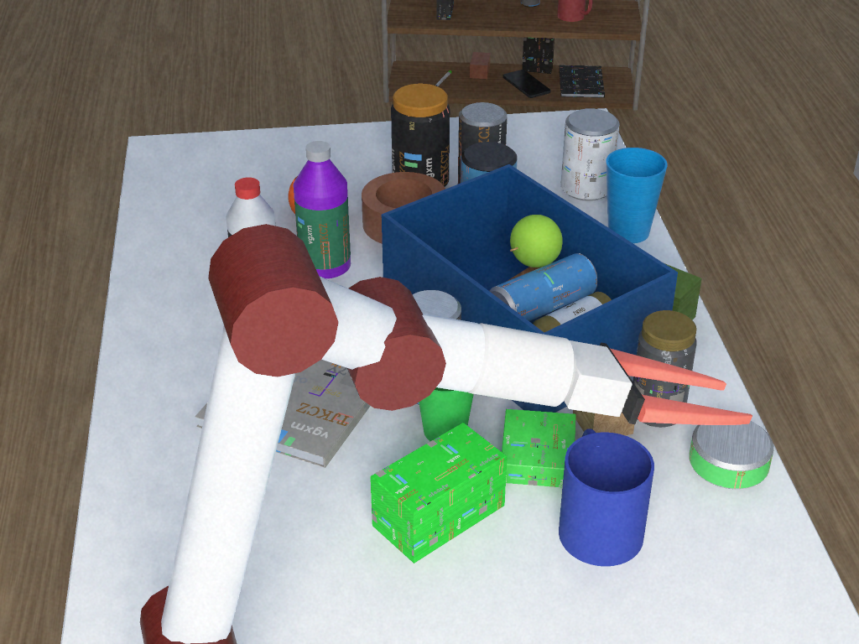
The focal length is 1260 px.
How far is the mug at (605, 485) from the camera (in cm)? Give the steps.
Actual size ≈ 12.9 cm
Edges: (594, 564), (614, 433)
Size in pixels = √((614 − 594)² + (564 − 433)²) = 133 px
Depth = focal length × actual size / size in pixels = 1260 × 12.9 / 133 = 122.2 cm
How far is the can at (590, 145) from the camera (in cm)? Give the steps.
Actual size ≈ 12.6 cm
Edges: (586, 200), (593, 109)
Size in pixels = √((593 − 586)² + (200 − 109)²) = 91 px
Depth = focal length × actual size / size in pixels = 1260 × 12.6 / 91 = 174.5 cm
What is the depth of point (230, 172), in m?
1.84
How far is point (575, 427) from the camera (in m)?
1.40
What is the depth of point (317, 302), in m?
0.80
